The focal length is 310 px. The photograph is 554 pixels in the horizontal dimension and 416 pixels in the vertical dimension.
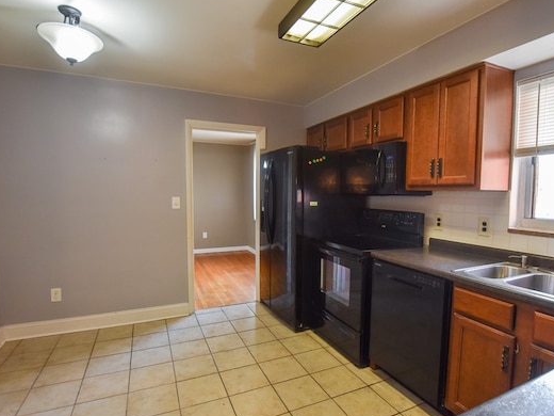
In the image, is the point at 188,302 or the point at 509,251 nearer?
the point at 509,251

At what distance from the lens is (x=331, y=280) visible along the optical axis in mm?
2647

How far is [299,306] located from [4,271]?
2.61m

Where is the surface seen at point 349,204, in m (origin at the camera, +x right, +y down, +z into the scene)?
(0.73, -0.04, 3.04)

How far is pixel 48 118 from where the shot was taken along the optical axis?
9.59 feet

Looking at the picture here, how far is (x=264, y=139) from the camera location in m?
3.68

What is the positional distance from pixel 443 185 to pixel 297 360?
1710 millimetres

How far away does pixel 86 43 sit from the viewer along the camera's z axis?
1.95 metres

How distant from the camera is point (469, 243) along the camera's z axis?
2163 mm

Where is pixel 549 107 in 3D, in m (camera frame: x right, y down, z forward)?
(1.64, -0.61, 1.80)

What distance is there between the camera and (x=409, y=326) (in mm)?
1888

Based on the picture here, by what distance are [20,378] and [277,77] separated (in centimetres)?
306

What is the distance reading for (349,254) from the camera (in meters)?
2.36

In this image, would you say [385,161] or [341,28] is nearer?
[341,28]

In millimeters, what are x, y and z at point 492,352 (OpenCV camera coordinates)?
(1075, 718, 1476)

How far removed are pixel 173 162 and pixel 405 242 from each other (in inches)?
94.7

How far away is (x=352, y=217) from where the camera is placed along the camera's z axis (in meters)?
3.06

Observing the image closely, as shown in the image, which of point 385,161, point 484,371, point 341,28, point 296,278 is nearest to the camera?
point 484,371

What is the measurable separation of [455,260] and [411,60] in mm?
1475

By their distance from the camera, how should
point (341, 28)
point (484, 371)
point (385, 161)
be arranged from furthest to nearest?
point (385, 161)
point (341, 28)
point (484, 371)

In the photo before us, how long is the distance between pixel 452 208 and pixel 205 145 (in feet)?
16.9

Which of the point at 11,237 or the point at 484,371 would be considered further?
the point at 11,237

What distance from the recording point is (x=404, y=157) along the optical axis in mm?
2388
